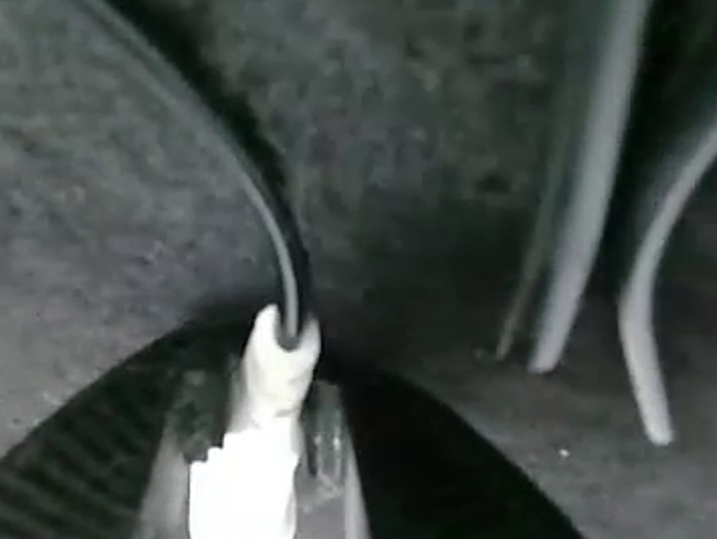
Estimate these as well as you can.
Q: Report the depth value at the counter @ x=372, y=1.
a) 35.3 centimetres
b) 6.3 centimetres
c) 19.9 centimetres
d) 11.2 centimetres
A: b) 6.3 centimetres
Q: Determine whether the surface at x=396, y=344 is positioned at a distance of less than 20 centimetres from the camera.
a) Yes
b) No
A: a) Yes
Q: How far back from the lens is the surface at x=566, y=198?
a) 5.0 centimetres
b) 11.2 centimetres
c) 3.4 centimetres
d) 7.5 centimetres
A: d) 7.5 centimetres
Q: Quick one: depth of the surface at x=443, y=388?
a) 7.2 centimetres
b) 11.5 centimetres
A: b) 11.5 centimetres
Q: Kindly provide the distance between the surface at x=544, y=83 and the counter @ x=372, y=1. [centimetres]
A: 1.4 centimetres.
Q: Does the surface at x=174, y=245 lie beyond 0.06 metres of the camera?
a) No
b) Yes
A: b) Yes
